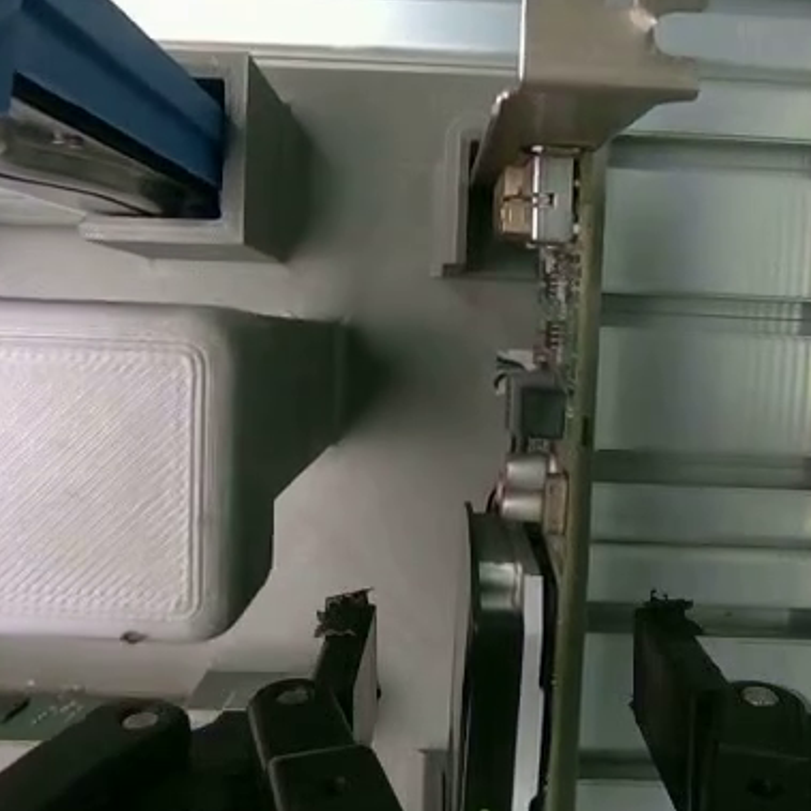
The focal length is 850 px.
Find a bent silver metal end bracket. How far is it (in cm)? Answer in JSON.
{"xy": [589, 54], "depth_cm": 8.6}
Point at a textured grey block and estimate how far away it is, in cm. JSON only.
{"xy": [67, 471], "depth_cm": 6.8}
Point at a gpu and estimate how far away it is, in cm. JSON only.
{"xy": [559, 388], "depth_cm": 13.6}
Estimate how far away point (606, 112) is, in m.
0.100
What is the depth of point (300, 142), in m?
0.205
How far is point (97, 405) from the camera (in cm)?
6.7
